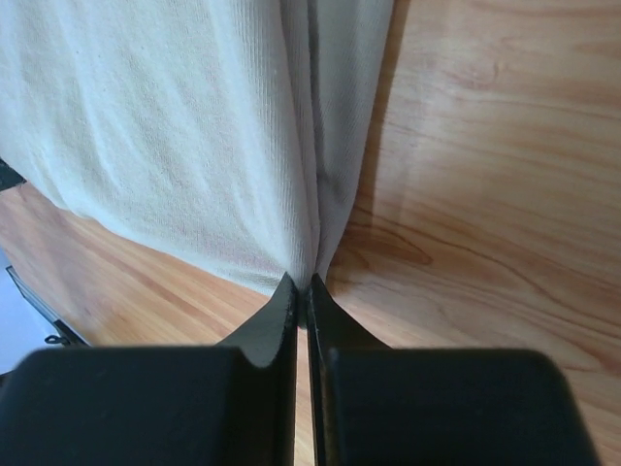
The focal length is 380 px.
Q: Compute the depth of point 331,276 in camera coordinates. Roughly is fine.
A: Roughly 15 centimetres.
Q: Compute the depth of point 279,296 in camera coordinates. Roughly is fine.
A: Roughly 12 centimetres.
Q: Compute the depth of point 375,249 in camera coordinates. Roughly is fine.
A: Roughly 13 centimetres.
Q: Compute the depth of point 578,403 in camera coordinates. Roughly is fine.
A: Roughly 11 centimetres.
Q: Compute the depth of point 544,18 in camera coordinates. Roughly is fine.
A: Roughly 7 centimetres.
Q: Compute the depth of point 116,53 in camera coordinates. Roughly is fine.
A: Roughly 16 centimetres.
